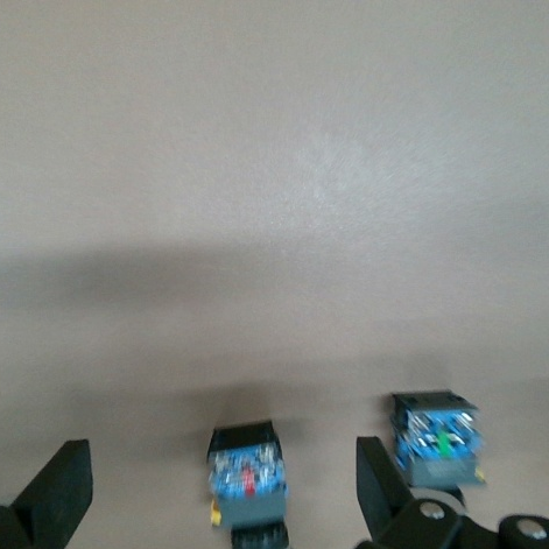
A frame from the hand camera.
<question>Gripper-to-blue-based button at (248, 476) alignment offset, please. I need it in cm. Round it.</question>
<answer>right: 1 centimeter and down: 4 centimeters</answer>
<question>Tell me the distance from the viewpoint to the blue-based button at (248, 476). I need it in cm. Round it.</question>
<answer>21 centimeters</answer>
